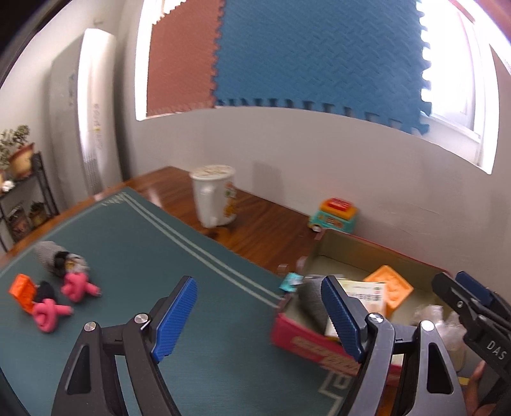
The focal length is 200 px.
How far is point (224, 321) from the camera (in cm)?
21.7
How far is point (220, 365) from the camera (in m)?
0.17
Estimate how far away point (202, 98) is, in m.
0.52
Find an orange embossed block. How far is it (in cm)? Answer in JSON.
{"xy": [398, 289], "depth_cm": 18.5}
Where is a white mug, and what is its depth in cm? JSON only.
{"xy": [213, 188], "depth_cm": 33.6}
